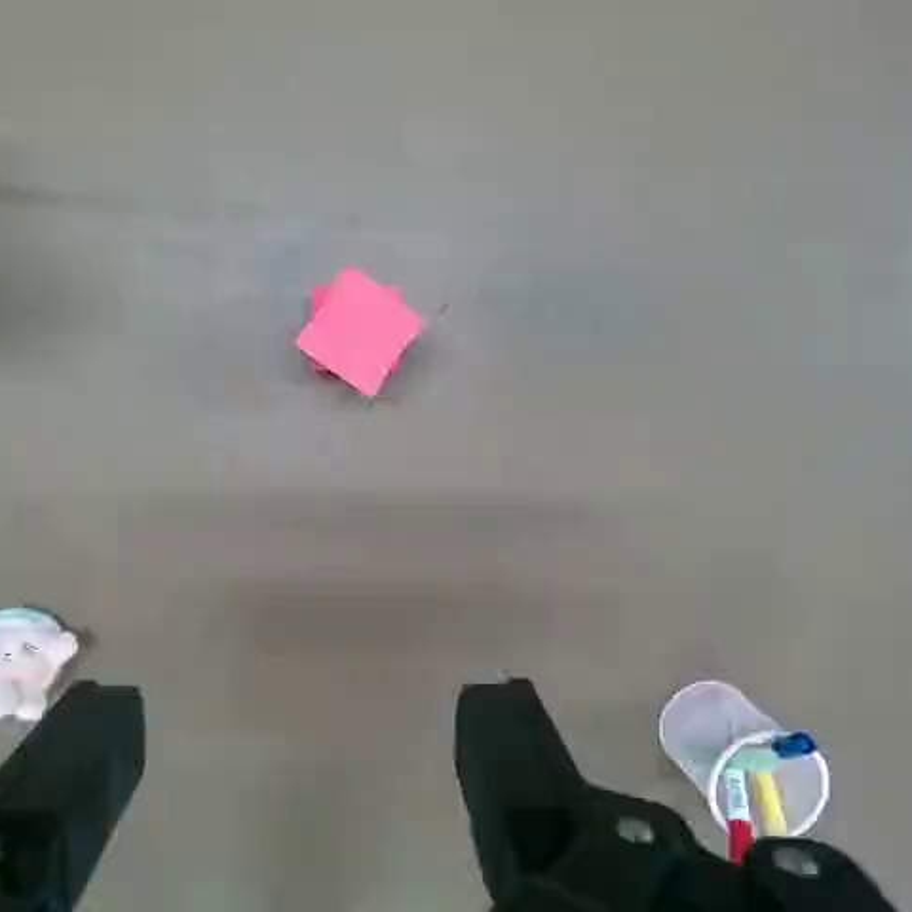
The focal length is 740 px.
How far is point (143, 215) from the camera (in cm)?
56.4
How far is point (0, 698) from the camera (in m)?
0.556
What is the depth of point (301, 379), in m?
0.584
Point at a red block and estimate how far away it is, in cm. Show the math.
Position in the image: (360, 333)
Opposite edges: (324, 372), (386, 286)
Apparent size = √((386 - 324)² + (372 - 286)²) = 106 px
True size ≈ 6.6 cm
Distance from the camera = focal length · true size / apparent size = 740 · 6.6 / 106 = 46.1 cm
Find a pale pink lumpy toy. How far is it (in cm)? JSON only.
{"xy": [4, 660], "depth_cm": 55.6}
